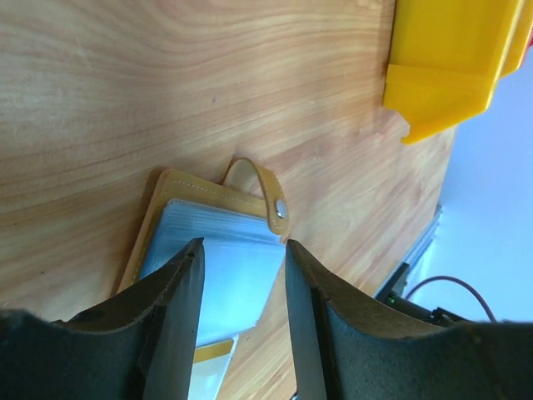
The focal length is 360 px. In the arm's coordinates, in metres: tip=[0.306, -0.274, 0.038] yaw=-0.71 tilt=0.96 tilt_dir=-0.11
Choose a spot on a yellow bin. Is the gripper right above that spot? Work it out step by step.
Yellow bin: pixel (460, 37)
Spot straight below the gripper: (205, 228)
Gap right in the picture: about 0.194 m
Gap up in the picture: about 0.085 m
Picture right, in the arm's axes = (cos(yaw), sin(yaw)) = (cos(-0.71), sin(-0.71)) = (0.758, -0.652)
Picture up, in the arm's axes = (-sin(yaw), cos(yaw)) = (0.652, 0.758)
Move = gap right * picture right + gap up * picture up = 0.194 * (0.758, -0.652) + 0.085 * (0.652, 0.758) = (0.202, -0.062) m
Goal = tip + move = (0.306, -0.274) + (0.202, -0.062) = (0.508, -0.336) m
Distance to move = sqrt(0.202^2 + (-0.062)^2) = 0.211 m
Lined up (within 0.02 m)? 0.211 >= 0.02, so no
